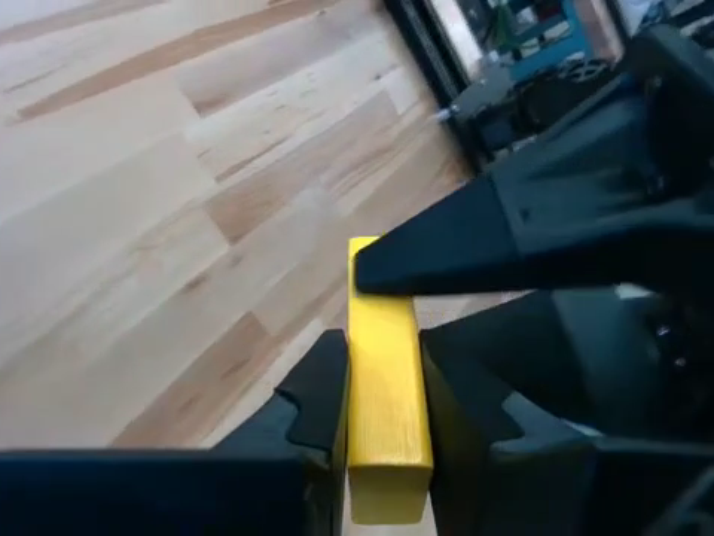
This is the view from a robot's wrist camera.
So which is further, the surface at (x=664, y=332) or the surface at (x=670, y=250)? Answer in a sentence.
Of the surface at (x=664, y=332) and the surface at (x=670, y=250), the camera is farther from the surface at (x=664, y=332).
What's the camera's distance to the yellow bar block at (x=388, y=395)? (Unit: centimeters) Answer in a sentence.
The range from the camera to the yellow bar block at (x=388, y=395) is 8.7 cm.
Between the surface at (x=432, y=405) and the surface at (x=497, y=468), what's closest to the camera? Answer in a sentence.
The surface at (x=432, y=405) and the surface at (x=497, y=468) differ in depth, and the closer of them is the surface at (x=497, y=468).
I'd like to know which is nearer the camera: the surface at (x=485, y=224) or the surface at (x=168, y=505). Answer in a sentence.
From the camera's viewpoint, the closer of the surface at (x=485, y=224) and the surface at (x=168, y=505) is the surface at (x=168, y=505).
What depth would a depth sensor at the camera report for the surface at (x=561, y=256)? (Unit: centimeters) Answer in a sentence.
Seen from the camera, the surface at (x=561, y=256) lies at a depth of 9.4 cm.
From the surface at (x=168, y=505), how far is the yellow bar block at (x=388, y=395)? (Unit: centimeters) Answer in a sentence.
Between the surface at (x=168, y=505) and the yellow bar block at (x=388, y=395), the distance is 5.7 cm.
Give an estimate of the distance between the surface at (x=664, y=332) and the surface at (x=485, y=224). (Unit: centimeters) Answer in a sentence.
Between the surface at (x=664, y=332) and the surface at (x=485, y=224), the distance is 7.1 cm.
